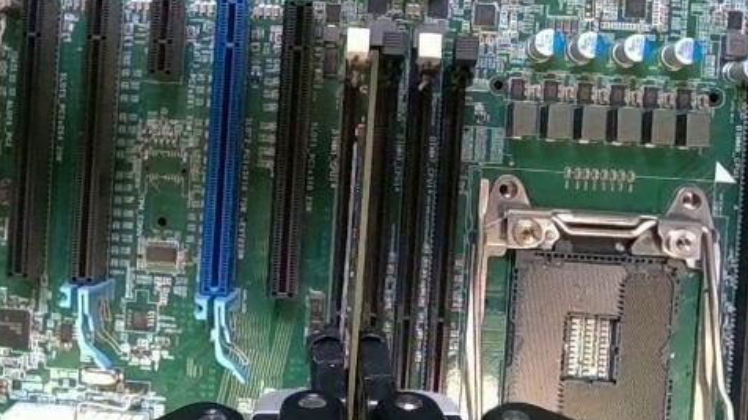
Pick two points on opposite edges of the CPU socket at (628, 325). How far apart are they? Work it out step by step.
Real size ~ 7.6 cm
Edges: (467, 316), (720, 331)
Size in pixels = sqrt((720 - 467)**2 + (331 - 316)**2) = 253 px
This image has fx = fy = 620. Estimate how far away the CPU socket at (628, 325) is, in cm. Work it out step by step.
Distance = focal length * real size / size in pixels = 620 * 7.6 / 253 = 18.6 cm
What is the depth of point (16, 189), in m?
0.188
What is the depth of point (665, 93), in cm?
18.9
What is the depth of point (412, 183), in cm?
18.9
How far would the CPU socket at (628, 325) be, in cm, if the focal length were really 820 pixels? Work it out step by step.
Distance = focal length * real size / size in pixels = 820 * 7.6 / 253 = 24.6 cm
